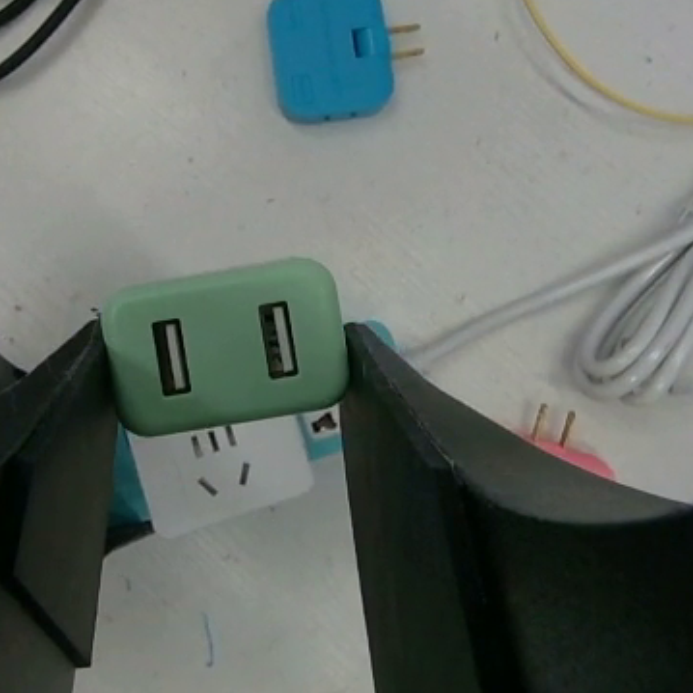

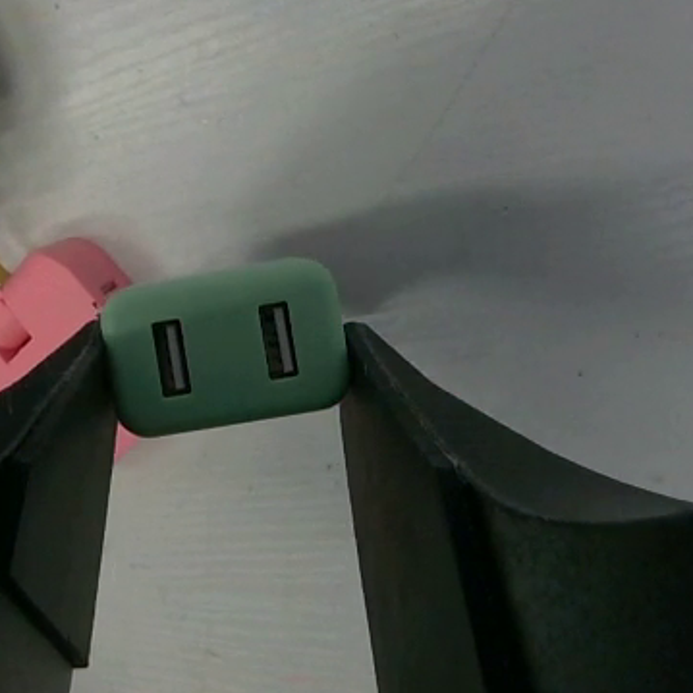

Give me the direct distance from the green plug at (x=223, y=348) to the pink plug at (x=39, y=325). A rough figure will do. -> 0.08 m
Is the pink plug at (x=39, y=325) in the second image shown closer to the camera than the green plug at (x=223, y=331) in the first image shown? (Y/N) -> N
